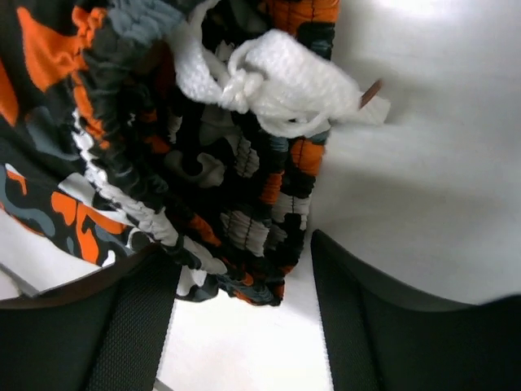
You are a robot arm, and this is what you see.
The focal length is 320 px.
Operator: I need to center on the waistband located at (122, 171). Shift left or right?
Robot: left
